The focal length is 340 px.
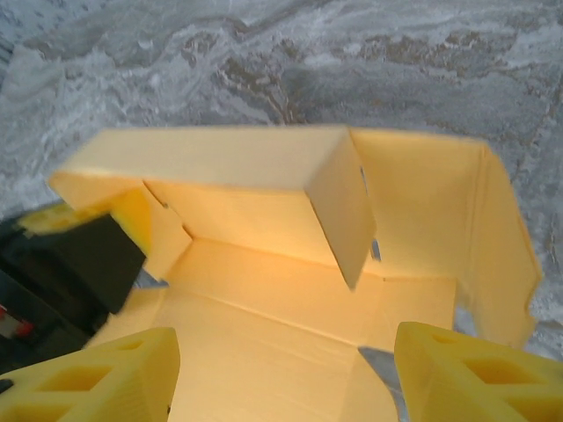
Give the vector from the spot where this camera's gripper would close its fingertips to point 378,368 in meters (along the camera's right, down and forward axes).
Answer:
(0.066, 0.075, 0.146)

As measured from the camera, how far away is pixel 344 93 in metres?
0.312

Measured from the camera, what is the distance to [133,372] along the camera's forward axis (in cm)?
6.9

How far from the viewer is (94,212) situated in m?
0.184

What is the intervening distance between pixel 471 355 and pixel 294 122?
28.0 cm

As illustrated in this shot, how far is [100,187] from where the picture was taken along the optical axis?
0.606 feet

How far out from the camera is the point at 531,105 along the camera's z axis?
0.805ft

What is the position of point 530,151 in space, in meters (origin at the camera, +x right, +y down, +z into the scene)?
(0.173, -0.042, 0.238)

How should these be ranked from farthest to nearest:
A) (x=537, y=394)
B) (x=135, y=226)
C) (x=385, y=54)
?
(x=385, y=54) > (x=135, y=226) > (x=537, y=394)

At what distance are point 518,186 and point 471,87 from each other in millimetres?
87

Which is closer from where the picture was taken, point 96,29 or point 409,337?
point 409,337

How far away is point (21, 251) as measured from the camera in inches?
6.17

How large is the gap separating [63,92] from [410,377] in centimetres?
59.8

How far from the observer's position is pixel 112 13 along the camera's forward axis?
0.514 m

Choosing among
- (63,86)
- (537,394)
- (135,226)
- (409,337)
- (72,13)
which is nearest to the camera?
(537,394)

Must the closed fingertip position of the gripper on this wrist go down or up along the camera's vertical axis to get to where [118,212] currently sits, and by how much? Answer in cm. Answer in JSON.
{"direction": "up", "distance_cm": 3.5}

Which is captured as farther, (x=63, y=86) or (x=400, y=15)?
(x=63, y=86)

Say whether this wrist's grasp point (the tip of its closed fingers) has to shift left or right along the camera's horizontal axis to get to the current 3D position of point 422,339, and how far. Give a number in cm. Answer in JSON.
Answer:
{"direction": "right", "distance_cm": 3.1}

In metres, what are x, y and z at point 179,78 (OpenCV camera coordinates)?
(-0.123, -0.159, 0.410)

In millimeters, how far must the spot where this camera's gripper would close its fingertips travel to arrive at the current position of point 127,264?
130

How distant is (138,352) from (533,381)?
7.9 centimetres

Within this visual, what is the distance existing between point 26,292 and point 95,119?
1.275 ft

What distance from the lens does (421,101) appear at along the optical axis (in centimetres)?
28.0

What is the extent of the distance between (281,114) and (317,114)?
1.48 inches

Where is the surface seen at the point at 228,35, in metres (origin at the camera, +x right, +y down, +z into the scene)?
(-0.063, -0.204, 0.395)

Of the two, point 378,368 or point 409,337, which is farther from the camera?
point 378,368

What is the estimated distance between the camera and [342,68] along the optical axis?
32.0 centimetres
